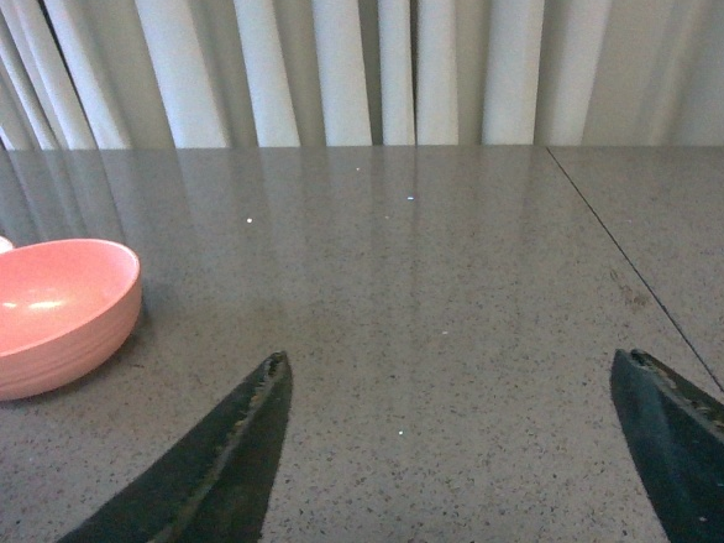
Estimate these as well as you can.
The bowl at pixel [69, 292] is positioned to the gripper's left.
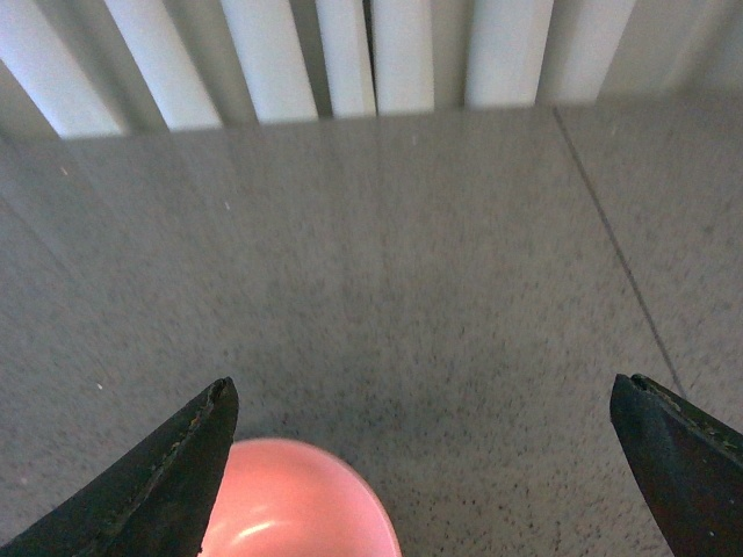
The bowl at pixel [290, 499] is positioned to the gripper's left.
